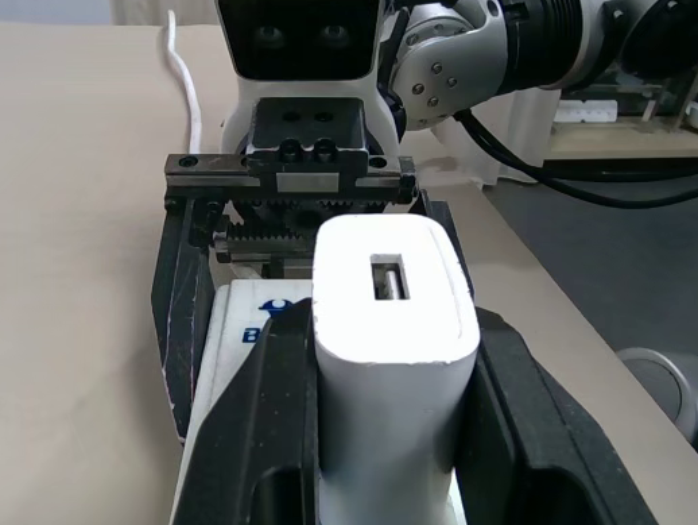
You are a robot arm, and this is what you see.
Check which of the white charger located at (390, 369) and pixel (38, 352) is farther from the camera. Pixel (38, 352)
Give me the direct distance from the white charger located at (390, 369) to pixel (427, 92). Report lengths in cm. 21.8 centimeters
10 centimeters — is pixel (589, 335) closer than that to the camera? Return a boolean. False
